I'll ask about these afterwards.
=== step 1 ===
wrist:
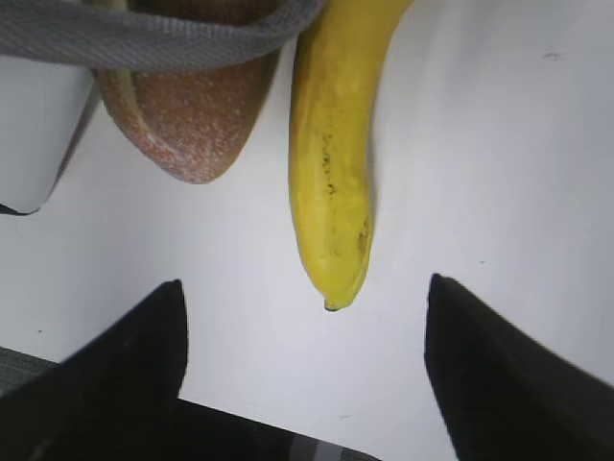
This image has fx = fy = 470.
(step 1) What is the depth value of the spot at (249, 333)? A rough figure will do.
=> The spot at (249, 333) sits about 28 cm away.
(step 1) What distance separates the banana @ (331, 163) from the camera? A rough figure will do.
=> The depth is 19 cm.
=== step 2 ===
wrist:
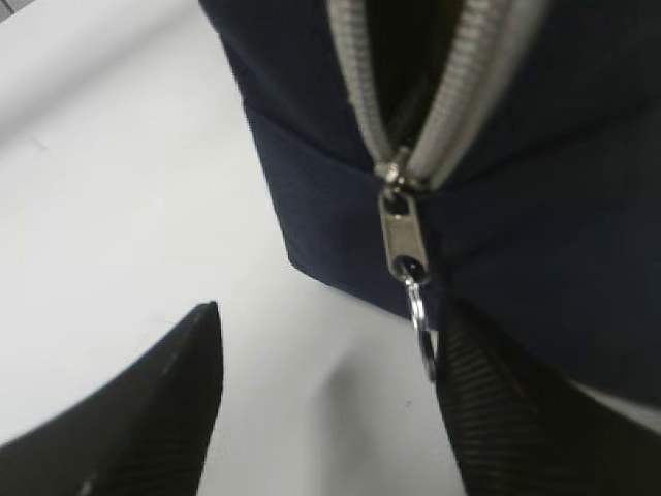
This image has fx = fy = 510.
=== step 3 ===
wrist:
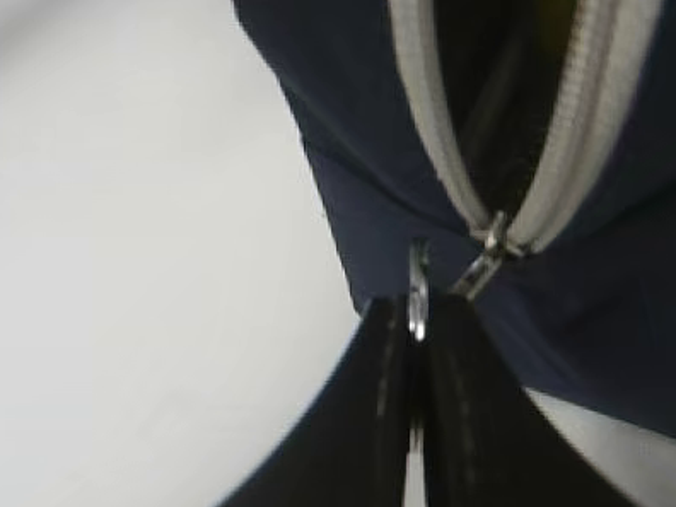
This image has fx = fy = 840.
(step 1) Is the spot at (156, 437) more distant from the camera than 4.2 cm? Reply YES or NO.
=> YES
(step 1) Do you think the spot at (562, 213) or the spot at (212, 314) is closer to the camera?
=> The spot at (562, 213) is nearer the lens.
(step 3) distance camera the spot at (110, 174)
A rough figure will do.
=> I'd say 36 cm.
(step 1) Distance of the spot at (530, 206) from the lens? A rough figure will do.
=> 23 cm or so.
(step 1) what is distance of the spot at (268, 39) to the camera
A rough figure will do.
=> It's roughly 15 cm from the lens.
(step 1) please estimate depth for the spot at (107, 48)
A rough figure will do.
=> About 13 cm from the camera.
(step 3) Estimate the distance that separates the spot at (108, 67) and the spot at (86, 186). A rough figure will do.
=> 8 cm
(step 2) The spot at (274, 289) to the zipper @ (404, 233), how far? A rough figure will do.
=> approx 12 cm
